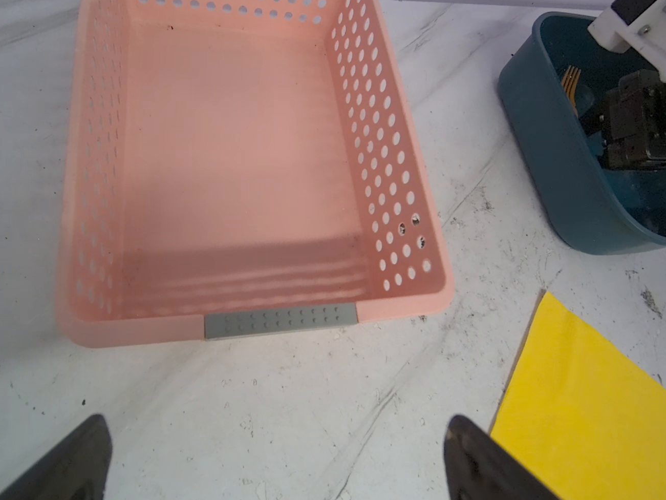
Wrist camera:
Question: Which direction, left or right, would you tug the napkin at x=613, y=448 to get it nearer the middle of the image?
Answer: left

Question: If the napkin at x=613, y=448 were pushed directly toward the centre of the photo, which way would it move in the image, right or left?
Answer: left

